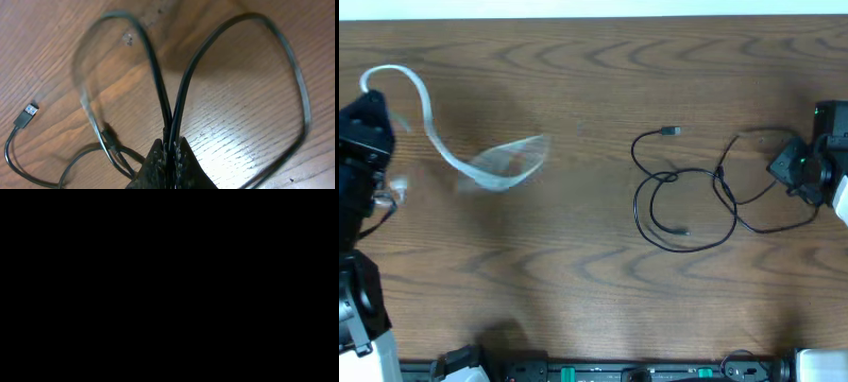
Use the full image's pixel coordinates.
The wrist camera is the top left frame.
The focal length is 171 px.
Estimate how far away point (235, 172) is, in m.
0.168
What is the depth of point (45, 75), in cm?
21.9
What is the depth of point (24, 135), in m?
0.244
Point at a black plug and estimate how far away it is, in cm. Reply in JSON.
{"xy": [26, 115], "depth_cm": 23.2}
